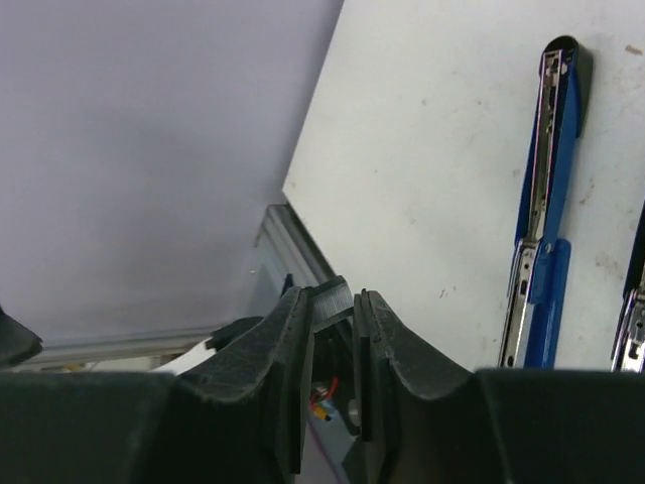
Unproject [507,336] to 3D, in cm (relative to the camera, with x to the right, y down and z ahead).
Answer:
(13.7, 7.0, 31.7)

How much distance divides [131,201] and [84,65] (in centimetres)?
19.6

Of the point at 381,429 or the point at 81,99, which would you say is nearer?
the point at 381,429

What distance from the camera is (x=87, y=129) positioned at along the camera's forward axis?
567 mm

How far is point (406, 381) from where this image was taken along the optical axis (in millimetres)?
68

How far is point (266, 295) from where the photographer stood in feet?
2.50

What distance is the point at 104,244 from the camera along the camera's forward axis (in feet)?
2.22

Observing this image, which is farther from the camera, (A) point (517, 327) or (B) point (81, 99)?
(B) point (81, 99)

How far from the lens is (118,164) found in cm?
61.0

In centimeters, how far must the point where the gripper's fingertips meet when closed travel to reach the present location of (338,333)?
40.5

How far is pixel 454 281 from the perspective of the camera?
0.40 meters

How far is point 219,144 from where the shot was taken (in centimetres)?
65.0

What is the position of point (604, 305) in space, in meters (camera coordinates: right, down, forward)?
(0.190, 0.042, 0.284)

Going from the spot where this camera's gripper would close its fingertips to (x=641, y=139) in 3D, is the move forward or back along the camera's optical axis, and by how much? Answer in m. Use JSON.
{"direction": "forward", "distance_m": 0.117}

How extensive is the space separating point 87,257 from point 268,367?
2.274 ft

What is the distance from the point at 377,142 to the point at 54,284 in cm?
53.9

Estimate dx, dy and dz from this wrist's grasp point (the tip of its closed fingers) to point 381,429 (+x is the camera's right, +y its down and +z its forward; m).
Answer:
(0.006, 0.014, -0.076)

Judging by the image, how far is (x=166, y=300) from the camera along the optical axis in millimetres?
794

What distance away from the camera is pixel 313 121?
63.6 centimetres

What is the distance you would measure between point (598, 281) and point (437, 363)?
26.5cm

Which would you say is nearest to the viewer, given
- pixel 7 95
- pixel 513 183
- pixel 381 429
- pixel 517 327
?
pixel 381 429

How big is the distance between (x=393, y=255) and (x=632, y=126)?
0.25 m

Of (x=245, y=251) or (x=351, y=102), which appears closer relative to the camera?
(x=351, y=102)

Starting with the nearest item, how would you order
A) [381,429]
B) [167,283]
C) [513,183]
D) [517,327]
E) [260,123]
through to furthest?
[381,429] < [517,327] < [513,183] < [260,123] < [167,283]

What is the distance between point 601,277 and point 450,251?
0.14 meters

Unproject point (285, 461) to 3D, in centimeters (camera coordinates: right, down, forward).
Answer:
(-0.7, 4.2, 8.4)

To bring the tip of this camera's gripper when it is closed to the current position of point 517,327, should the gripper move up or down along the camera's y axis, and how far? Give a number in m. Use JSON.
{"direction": "down", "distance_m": 0.044}
